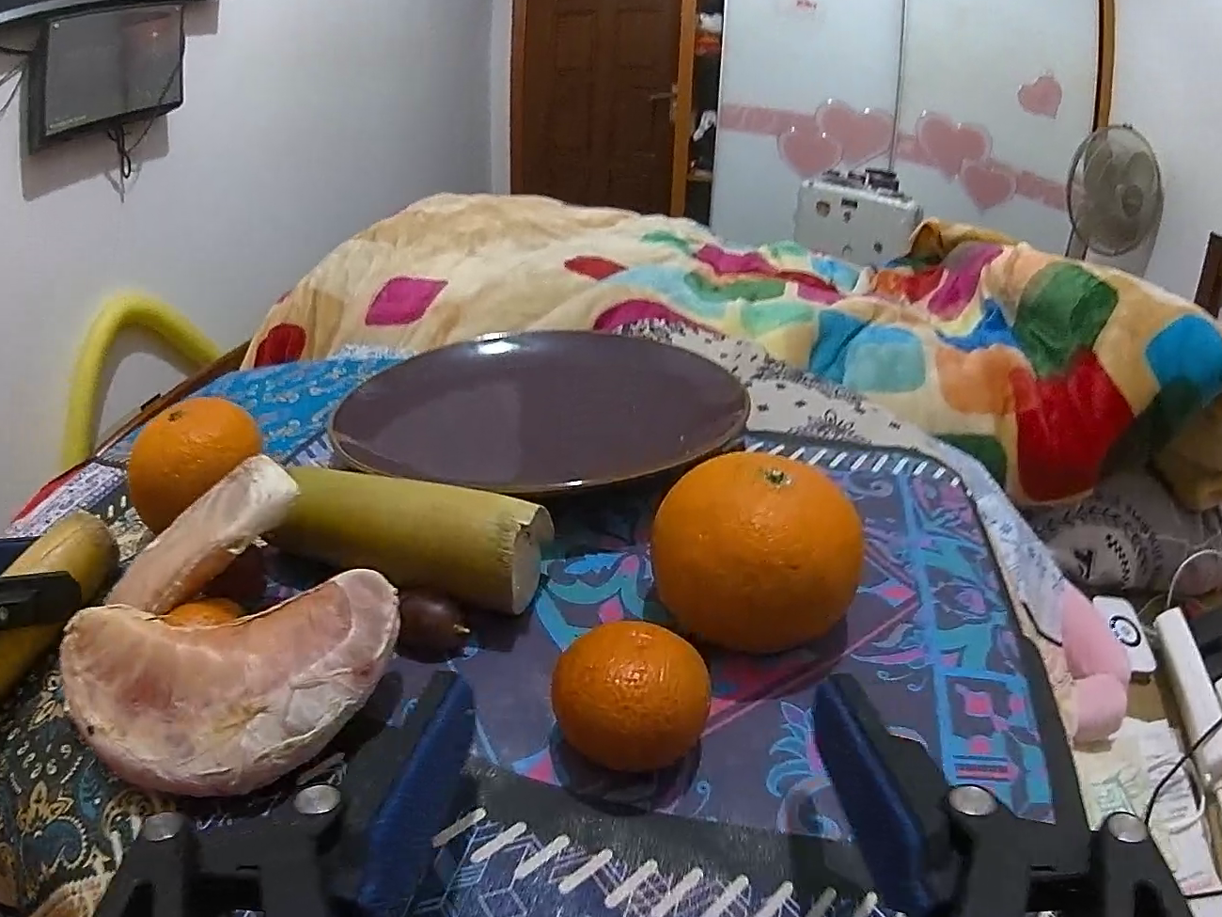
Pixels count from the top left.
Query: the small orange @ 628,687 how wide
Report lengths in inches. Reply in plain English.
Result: Close to 1.3 inches.
